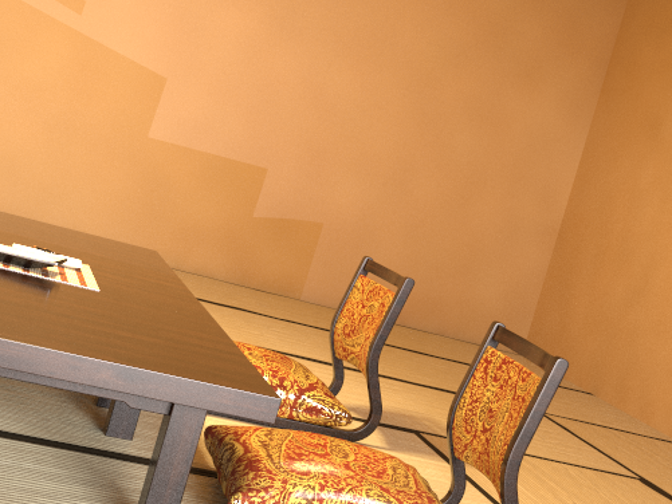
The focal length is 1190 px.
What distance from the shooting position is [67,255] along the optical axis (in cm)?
345

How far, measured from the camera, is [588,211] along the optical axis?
714cm

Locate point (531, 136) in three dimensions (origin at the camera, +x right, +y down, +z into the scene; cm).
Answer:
(122, -72, 730)

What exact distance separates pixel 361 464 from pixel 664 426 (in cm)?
345

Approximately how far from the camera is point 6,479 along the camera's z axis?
99.6 inches

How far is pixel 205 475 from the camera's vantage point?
9.67 feet

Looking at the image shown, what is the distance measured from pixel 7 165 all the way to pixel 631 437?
11.7 ft

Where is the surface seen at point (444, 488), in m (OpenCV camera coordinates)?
(0.32, 0.69, 3.48)

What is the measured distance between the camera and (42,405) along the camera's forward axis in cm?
318

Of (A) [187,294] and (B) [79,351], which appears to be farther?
(A) [187,294]

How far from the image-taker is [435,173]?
7.17 m

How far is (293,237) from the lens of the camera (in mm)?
7003

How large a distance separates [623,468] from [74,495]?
2652 millimetres

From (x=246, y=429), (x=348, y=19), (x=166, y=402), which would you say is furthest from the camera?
(x=348, y=19)

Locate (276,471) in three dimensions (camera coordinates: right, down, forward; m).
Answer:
(-0.13, 0.47, 2.59)

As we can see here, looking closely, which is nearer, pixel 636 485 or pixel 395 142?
pixel 636 485

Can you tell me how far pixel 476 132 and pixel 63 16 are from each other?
8.12ft

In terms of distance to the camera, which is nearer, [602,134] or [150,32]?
[150,32]

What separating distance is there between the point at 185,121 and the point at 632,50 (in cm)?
272

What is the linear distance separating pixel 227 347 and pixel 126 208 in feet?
13.7

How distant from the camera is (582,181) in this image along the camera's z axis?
7.30 meters

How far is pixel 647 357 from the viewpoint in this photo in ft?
20.2

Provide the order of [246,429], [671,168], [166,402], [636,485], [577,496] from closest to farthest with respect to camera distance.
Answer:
[166,402], [246,429], [577,496], [636,485], [671,168]
